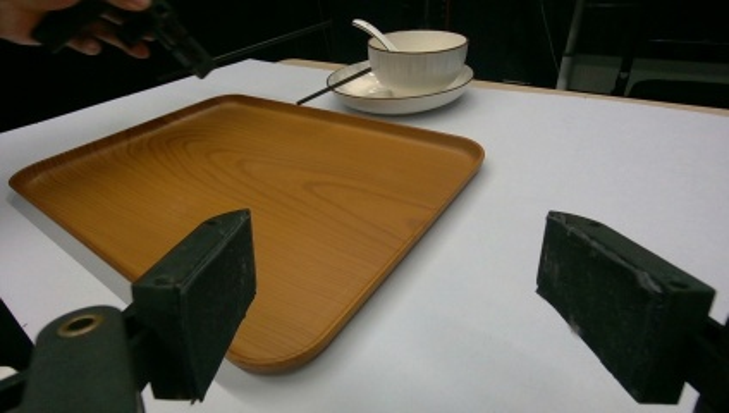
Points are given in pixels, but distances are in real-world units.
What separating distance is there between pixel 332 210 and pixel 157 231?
131mm

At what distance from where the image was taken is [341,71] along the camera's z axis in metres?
0.507

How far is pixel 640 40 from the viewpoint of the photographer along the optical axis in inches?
46.62

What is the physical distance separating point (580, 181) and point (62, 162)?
0.493 m

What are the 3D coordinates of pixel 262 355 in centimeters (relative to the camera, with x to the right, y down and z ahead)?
(-5.0, 7.4, 18.5)

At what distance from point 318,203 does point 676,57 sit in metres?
1.501

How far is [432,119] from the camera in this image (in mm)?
427

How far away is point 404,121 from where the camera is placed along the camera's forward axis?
42.6 cm

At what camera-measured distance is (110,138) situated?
417 millimetres

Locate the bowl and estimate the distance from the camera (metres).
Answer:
(416, 57), 0.414 metres

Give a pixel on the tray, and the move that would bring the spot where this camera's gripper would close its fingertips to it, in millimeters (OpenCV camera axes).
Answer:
(258, 172), offset (-105, -37, 229)

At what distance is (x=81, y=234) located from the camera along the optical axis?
265 mm

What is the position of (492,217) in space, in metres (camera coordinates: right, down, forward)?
(0.092, 0.008, 0.268)

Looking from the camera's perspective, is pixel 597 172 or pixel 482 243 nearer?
pixel 482 243

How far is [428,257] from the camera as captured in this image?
0.777 ft

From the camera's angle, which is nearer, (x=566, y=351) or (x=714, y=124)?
(x=566, y=351)

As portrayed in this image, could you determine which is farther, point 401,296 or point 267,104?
point 267,104

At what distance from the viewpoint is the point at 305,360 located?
176 mm

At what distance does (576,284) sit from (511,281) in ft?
0.449
